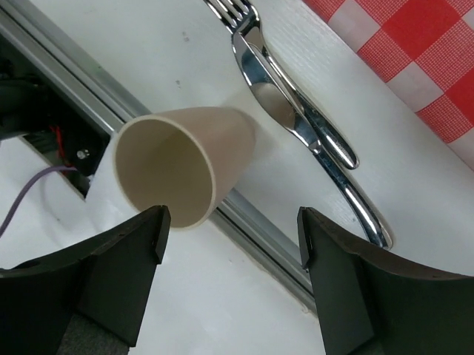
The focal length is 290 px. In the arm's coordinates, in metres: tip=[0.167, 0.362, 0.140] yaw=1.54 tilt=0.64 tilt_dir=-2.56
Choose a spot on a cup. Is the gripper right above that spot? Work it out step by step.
Cup: pixel (181, 166)
Spot straight below the gripper: (293, 151)
Error right in the image: about -0.081 m
Error up in the image: about -0.008 m
Image right, in the arm's axes = (cos(yaw), sin(yaw)) = (cos(1.54), sin(1.54)) = (0.031, 1.000)
Image up, in the arm's axes = (-sin(yaw), cos(yaw)) = (-1.000, 0.031)
Move = error right * image right + error up * image up = -0.081 * (0.031, 1.000) + (-0.008) * (-1.000, 0.031) = (0.005, -0.081) m
Target = tip + move = (0.167, 0.362) + (0.005, -0.081) = (0.172, 0.281) m
Length of the move = sqrt(0.005^2 + (-0.081)^2) = 0.081 m
Lined up (within 0.02 m)? 0.081 >= 0.02, so no
